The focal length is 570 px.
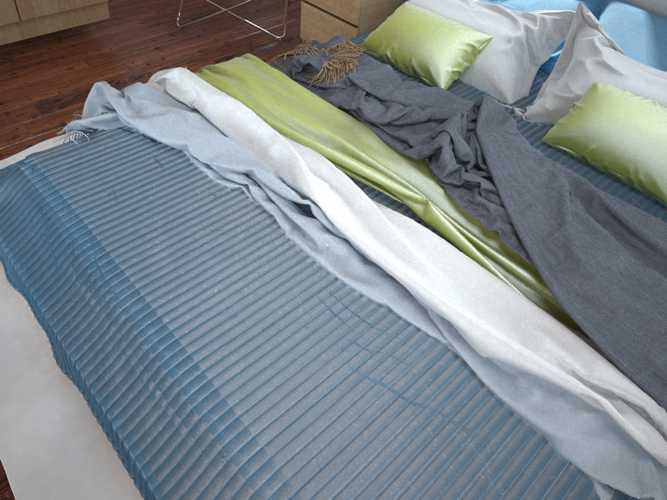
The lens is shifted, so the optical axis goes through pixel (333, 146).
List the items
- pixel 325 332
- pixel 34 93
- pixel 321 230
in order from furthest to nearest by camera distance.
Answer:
pixel 34 93 → pixel 321 230 → pixel 325 332

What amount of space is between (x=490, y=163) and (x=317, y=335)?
2.28 feet

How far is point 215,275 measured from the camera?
1448mm

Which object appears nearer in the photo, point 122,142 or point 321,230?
point 321,230

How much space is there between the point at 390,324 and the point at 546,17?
1.48m

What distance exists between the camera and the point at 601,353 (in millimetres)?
1258

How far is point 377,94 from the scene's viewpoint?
1.96 metres

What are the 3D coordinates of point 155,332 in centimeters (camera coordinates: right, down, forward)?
(-41, 43, 131)

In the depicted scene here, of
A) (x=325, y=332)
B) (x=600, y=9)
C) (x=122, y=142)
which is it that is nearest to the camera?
(x=325, y=332)

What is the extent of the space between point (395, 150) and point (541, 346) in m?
0.74

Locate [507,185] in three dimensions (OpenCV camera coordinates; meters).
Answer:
(0.48, 0.11, 1.59)

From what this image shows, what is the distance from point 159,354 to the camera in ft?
4.17

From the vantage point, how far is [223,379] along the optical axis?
122cm

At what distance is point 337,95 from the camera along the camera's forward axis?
6.68 feet

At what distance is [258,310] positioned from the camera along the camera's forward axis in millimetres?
1370

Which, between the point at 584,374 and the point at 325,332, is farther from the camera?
the point at 325,332

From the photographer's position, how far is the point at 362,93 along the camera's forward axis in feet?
6.47

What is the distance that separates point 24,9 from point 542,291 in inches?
101

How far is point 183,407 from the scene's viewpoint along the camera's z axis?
1.19 m

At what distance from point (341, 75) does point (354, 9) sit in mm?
750

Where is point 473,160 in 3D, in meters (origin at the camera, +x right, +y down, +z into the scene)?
(0.41, 0.04, 1.66)

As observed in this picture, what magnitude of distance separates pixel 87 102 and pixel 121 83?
0.77 meters

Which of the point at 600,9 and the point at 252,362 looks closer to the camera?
the point at 252,362
